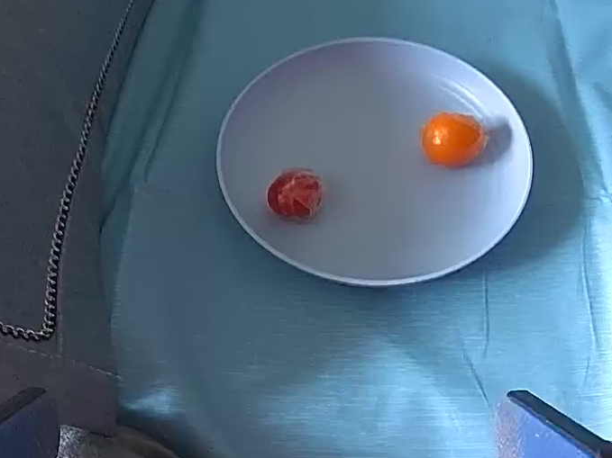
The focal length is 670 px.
Prompt: How much distance lies between the orange fruit at (453, 138) and the red fruit at (298, 191), point to point? (in mm)
Response: approx 102 millimetres

Prompt: Is the breadth of the orange fruit at (453, 138) smaller than 30 millimetres? Reply YES or NO.
Response: NO

Prompt: Looking at the picture, what's the actual width of the plate? (in mm)
Response: Looks like 196 millimetres.

Prompt: What distance separates the orange fruit at (453, 138) from the camera? (in mm)
Response: About 399 millimetres from the camera.

